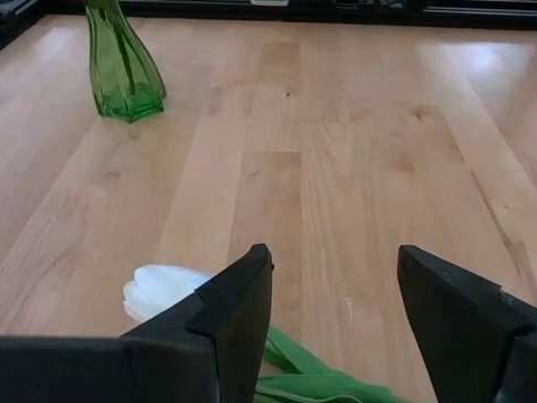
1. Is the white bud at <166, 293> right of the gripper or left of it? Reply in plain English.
With the gripper as reference, the white bud at <166, 293> sits to the left.
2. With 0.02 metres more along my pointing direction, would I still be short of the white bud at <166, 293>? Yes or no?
yes
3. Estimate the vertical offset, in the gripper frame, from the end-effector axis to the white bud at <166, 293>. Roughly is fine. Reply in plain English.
The up/down offset of the white bud at <166, 293> from the tool axis, in the gripper frame, is 0.03 metres down.
